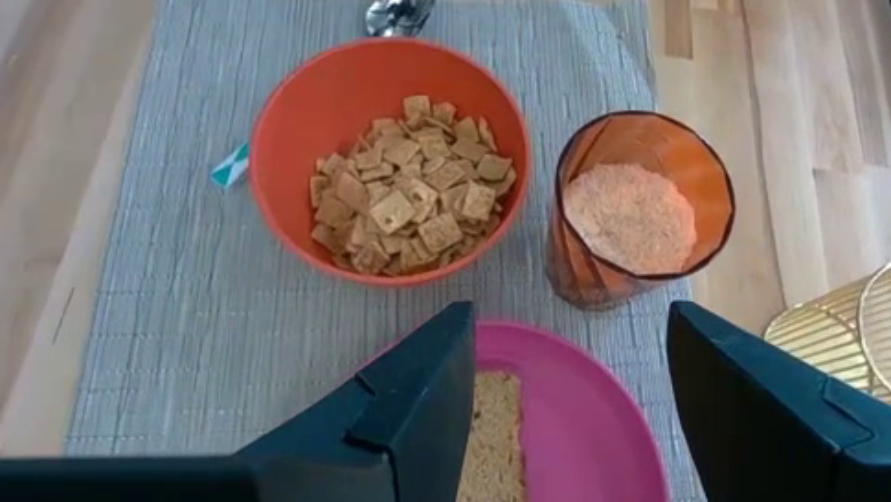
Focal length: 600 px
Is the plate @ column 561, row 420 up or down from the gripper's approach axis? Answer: down
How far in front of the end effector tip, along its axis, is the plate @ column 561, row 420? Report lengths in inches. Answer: 7.5 in
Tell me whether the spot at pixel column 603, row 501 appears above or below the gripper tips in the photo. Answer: below
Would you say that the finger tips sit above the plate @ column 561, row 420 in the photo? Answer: yes
